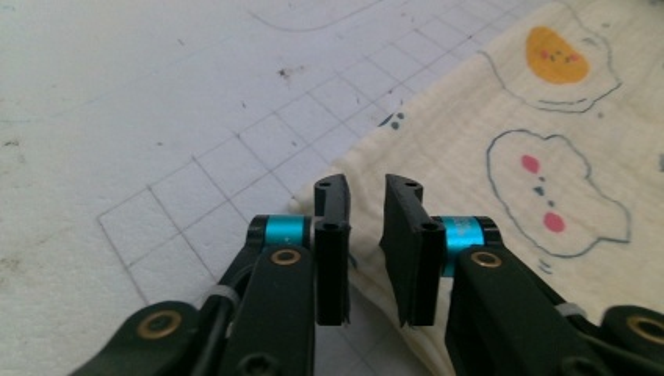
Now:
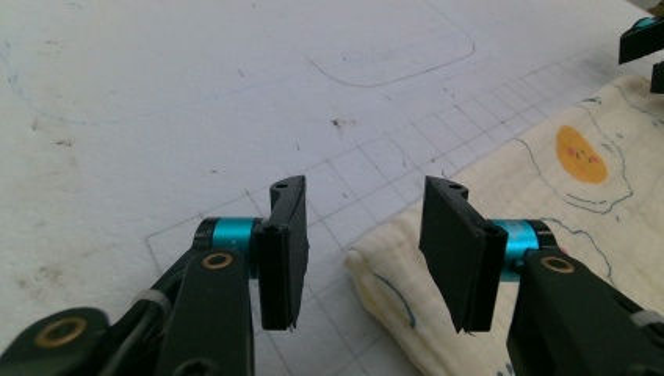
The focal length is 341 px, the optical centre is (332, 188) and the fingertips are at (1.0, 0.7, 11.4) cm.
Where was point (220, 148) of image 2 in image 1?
[163, 120]
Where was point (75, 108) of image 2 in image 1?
[19, 108]
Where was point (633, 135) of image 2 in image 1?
[623, 21]
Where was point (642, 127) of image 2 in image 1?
[637, 10]
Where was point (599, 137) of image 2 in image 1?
[579, 31]
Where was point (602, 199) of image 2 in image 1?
[581, 98]
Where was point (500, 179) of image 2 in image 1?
[456, 100]
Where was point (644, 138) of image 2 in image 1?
[638, 21]
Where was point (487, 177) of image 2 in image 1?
[441, 100]
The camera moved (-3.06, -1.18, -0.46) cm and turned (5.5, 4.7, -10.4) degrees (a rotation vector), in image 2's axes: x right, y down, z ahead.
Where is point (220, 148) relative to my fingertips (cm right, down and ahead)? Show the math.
Same point in image 1: (163, 120)
Lens distortion: small
Corrected for the turn = (163, 120) rotated by (-5.5, -4.7, 10.4) degrees = (143, 119)
Disparity in x = 143 − 220 = -77 px
Pixels from centre = 143 − 332 = -189 px
Depth = (focal length × move right − pixels from centre × move ahead) ÷ disparity = (341 × (-3.06) − (-189) × (-0.46)) ÷ (-77) = (-1043.46 − 86.94) ÷ (-77) = -1130.4 ÷ (-77) = 14.7 cm
Right of the camera = (x − centre x) × depth ÷ focal length = (220 − 332) × 14.7 ÷ 341 = -4.8 cm
Down from the camera = (y − centre y) × depth ÷ focal length = (148 − 188) × 14.7 ÷ 341 = -1.7 cm
From the fingertips = (right, down, depth) − fingertips = (-4.8, -1.7, 14.7) − (1.0, 0.7, 11.4) = (-5.8, -2.4, 3.3) cm
Between the fingers? no
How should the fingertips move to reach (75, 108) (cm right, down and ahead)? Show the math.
Same point in image 1: (19, 108)
Lens distortion: small
Corrected for the turn = (19, 108) rotated by (-5.5, -4.7, 10.4) degrees = (-9, 76)
Disparity in x = -9 − 75 = -84 px
Pixels from centre = -9 − 332 = -341 px
Depth = (focal length × move right − pixels from centre × move ahead) ÷ disparity = (341 × (-3.06) − (-341) × (-0.46)) ÷ (-84) = (-1043.46 − 156.86) ÷ (-84) = -1200.32 ÷ (-84) = 14.3 cm
Right of the camera = (x − centre x) × depth ÷ focal length = (75 − 332) × 14.3 ÷ 341 = -10.8 cm
Down from the camera = (y − centre y) × depth ÷ focal length = (108 − 188) × 14.3 ÷ 341 = -3.4 cm
From the fingertips = (right, down, depth) − fingertips = (-10.8, -3.4, 14.3) − (1.0, 0.7, 11.4) = (-11.8, -4.1, 2.9) cm
Between the fingers? no
